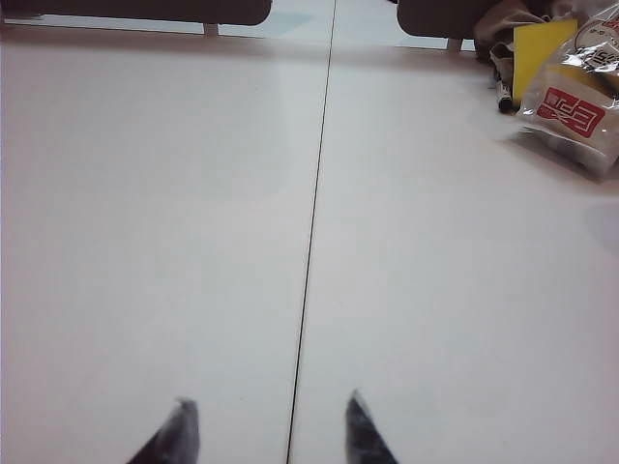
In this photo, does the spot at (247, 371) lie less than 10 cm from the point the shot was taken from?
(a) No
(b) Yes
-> a
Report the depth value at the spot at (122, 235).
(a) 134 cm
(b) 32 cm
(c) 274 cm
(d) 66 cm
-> b
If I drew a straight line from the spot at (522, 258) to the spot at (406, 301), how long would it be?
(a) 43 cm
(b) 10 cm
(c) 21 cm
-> b
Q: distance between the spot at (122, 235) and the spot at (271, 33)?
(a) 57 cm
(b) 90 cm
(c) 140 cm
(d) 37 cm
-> a
